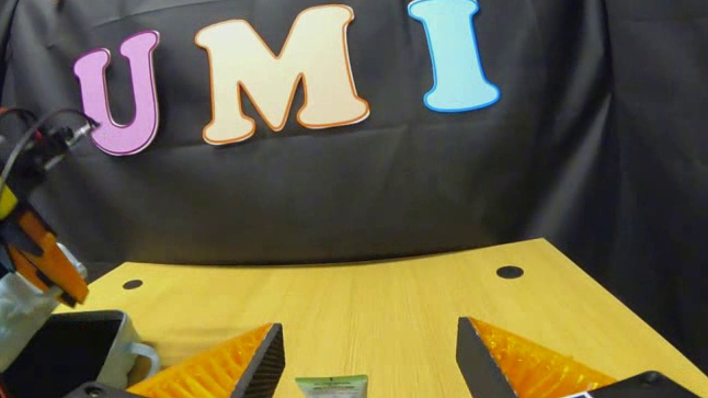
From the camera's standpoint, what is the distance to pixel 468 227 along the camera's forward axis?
2.573 feet

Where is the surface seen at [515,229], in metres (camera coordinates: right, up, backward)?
(0.391, -0.090, -0.793)

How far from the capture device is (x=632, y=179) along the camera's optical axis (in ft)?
2.24

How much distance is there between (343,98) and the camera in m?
0.72

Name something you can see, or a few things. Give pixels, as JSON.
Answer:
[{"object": "open suitcase", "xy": [60, 355]}]

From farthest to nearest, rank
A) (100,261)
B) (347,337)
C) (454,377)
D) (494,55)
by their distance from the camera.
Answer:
(100,261)
(494,55)
(347,337)
(454,377)

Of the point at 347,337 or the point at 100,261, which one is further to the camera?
the point at 100,261

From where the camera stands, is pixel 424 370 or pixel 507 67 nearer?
pixel 424 370

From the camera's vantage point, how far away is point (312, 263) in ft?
2.64

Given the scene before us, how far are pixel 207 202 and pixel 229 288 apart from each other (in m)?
0.23

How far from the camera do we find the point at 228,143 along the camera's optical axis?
728mm

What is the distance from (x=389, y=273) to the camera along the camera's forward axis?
735 mm

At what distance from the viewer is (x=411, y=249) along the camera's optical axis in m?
0.80

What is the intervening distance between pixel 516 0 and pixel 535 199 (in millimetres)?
561

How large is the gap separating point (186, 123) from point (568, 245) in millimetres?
991

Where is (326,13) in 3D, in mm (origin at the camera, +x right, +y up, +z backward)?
(-68, 477, -704)

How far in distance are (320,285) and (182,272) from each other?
0.36 metres

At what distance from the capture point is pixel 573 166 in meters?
0.75
